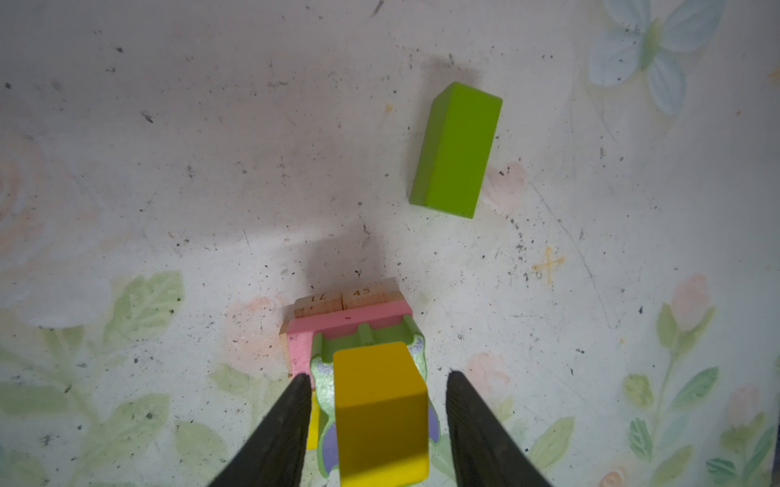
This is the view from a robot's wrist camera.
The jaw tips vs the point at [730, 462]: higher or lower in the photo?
Higher
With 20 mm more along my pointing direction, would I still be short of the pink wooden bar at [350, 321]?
Yes
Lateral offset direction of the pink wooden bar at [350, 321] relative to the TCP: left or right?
Left
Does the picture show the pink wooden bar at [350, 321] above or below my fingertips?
Above
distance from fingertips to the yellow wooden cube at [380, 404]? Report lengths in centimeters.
1.1 cm
